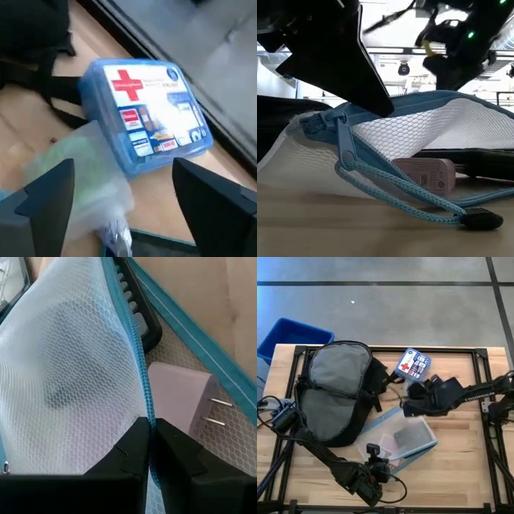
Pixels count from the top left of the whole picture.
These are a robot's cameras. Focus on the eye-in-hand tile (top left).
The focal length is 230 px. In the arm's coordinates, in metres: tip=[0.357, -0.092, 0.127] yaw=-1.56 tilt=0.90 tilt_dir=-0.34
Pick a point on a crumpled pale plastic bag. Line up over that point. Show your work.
Crumpled pale plastic bag: at (82, 171)
Spot straight below the gripper: (57, 208)
Offset right in the image ≈ 0.017 m
Offset up in the image ≈ 0.034 m
Image right, in the arm's axes = (cos(yaw), sin(yaw)) = (cos(-1.56), sin(-1.56)) = (0.011, -1.000)
Image up, in the arm's axes = (-sin(yaw), cos(yaw)) = (1.000, 0.011)
Move = offset right × image right + offset up × image up = 0.017 × (0.011, -1.000) + 0.034 × (1.000, 0.011) = (0.034, -0.017) m
Target = tip + move = (0.357, -0.092) + (0.034, -0.017) = (0.391, -0.109) m
Length of the move = √(0.034² + (-0.017)²) = 0.038 m
Lined up before moving (within 0.02 m)? 0.038 ≥ 0.02, so no
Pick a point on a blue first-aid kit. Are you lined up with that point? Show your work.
Blue first-aid kit: at (150, 113)
Spot straight below the gripper: (57, 208)
Offset right in the image ≈ 0.083 m
Offset up in the image ≈ 0.098 m
Image right, in the arm's axes = (cos(yaw), sin(yaw)) = (cos(-1.56), sin(-1.56)) = (0.011, -1.000)
Image up, in the arm's axes = (-sin(yaw), cos(yaw)) = (1.000, 0.011)
Move = offset right × image right + offset up × image up = 0.083 × (0.011, -1.000) + 0.098 × (1.000, 0.011) = (0.099, -0.082) m
Target = tip + move = (0.357, -0.092) + (0.099, -0.082) = (0.456, -0.174) m
Length of the move = √(0.099² + (-0.082)²) = 0.129 m
Lined up (within 0.02 m)? 0.129 ≥ 0.02, so no
